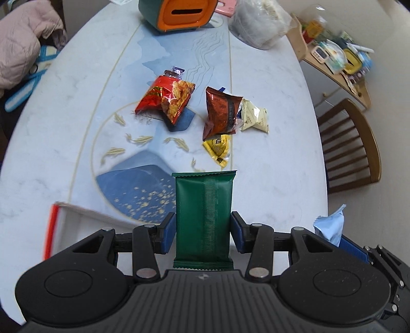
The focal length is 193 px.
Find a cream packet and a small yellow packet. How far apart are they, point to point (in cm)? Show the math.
Cream packet: at (254, 117), depth ~ 39.6 cm
Small yellow packet: at (218, 150), depth ~ 35.9 cm
Offset in the image plane ~ 11.5 cm
Depth offset = 39.6 - 35.9 = 3.7 cm
Straight-line distance = sqrt(offset in the image plane**2 + depth offset**2) = sqrt(11.5**2 + 3.7**2) = 12.1 cm
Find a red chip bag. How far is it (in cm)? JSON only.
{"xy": [167, 98], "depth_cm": 31.5}
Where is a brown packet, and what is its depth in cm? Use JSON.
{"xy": [221, 112], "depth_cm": 34.2}
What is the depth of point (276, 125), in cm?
46.0
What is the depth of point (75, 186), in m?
0.278
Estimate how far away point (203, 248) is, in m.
0.145
